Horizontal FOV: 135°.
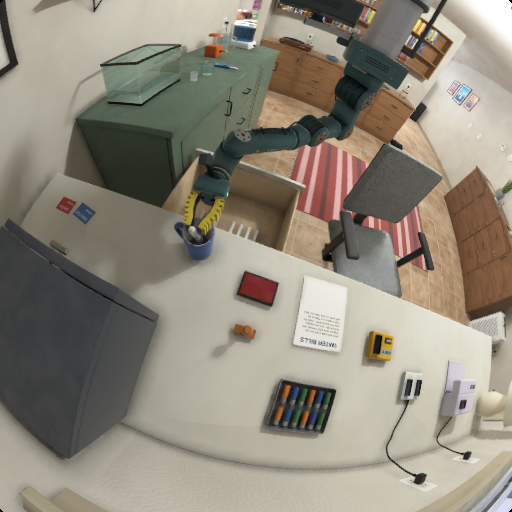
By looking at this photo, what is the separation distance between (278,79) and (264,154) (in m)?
1.644

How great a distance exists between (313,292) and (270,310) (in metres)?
0.138

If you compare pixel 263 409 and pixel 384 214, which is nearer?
pixel 263 409

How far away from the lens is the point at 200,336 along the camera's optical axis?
49.9 cm

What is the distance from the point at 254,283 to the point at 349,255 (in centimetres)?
43.5

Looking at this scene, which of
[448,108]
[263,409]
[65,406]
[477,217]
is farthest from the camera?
[448,108]

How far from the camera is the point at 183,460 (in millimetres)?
314

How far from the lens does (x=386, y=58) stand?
328mm

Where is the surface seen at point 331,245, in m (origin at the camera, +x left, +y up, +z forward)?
(-0.355, 0.049, 0.977)

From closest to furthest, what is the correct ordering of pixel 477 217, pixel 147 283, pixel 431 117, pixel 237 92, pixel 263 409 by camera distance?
pixel 263 409
pixel 147 283
pixel 237 92
pixel 477 217
pixel 431 117

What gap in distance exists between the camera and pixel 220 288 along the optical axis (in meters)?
0.559

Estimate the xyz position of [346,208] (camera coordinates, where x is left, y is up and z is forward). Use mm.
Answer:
(-465, 244, 1031)

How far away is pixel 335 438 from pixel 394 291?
859 millimetres

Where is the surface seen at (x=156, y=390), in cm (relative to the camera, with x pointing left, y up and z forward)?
(24.2, -32.7, 41.9)

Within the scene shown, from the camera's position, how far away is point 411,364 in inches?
22.43

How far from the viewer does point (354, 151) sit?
7.532 feet

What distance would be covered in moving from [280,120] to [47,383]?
2.791 meters

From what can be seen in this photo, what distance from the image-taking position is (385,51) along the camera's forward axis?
1.073ft

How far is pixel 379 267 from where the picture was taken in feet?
3.448

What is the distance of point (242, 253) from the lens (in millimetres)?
611

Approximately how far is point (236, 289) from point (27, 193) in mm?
908

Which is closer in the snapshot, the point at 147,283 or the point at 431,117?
the point at 147,283

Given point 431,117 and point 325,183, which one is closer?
point 325,183
